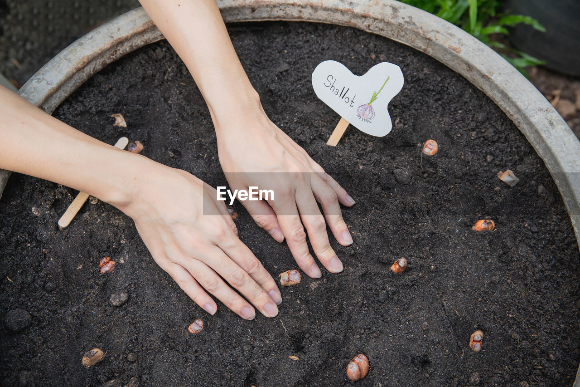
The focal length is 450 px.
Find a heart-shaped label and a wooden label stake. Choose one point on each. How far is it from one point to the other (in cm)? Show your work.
Heart-shaped label: pixel (360, 94), depth: about 43.9 cm
Wooden label stake: pixel (83, 195), depth: about 43.7 cm
Difference in the image plane: about 28.8 cm
Depth difference = 43.9 - 43.7 = 0.2 cm
Straight-line distance = sqrt(difference in the image plane^2 + depth difference^2) = sqrt(28.8^2 + 0.2^2) = 28.8 cm
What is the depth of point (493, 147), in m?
0.46
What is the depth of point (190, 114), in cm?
48.5
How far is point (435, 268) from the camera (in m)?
0.43
